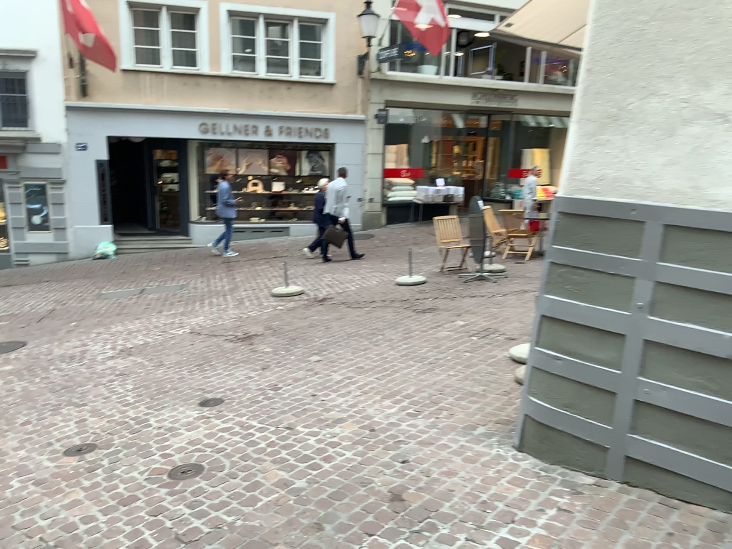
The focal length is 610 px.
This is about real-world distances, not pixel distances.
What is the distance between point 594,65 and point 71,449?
3823mm

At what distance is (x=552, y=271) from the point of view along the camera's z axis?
314 centimetres

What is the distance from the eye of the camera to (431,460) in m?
3.41

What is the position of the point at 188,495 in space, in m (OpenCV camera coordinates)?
(-0.89, 1.15, 3.17)

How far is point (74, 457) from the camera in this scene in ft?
12.5

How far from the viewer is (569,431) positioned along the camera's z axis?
10.0ft

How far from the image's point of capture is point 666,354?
2721 millimetres

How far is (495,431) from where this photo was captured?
378 centimetres

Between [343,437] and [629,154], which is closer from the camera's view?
[629,154]

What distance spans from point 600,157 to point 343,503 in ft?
6.89

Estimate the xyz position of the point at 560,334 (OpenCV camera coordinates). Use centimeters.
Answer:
(102, 30, 311)

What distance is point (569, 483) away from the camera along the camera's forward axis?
3000mm

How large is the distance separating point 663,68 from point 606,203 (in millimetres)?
632

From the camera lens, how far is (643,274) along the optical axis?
2.77 metres

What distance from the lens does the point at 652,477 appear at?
278cm

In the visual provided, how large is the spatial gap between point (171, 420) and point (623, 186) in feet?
10.7

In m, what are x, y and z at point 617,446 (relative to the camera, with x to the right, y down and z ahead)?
(1.21, 0.81, 2.86)

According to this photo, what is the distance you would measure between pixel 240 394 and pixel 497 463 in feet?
7.33

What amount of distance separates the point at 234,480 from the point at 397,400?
1.52m
